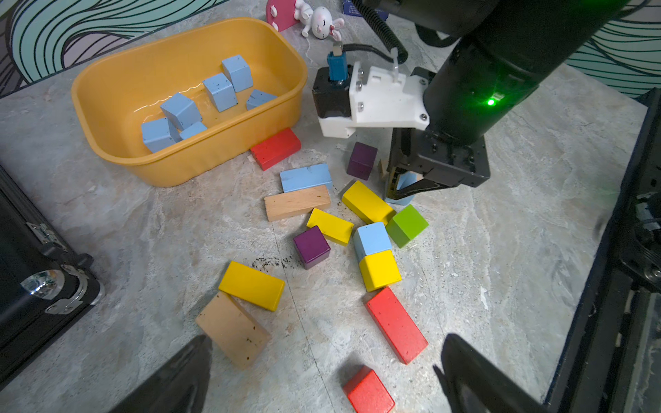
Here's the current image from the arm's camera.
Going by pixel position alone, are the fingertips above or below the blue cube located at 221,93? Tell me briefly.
In the photo, the fingertips are below the blue cube located at 221,93.
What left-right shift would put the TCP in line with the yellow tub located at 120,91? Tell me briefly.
About 0.262m to the left.
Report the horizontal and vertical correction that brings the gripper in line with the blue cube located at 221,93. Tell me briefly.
0.143m to the left and 0.078m up, then it's aligned.
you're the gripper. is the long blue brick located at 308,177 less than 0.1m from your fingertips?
No.
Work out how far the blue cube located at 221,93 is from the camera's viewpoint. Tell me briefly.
I'd say 0.315m.
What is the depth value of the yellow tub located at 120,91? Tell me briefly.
0.295m from the camera.
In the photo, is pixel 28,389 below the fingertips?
Yes.
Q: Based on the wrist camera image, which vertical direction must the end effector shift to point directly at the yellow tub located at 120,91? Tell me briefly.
Looks like up.
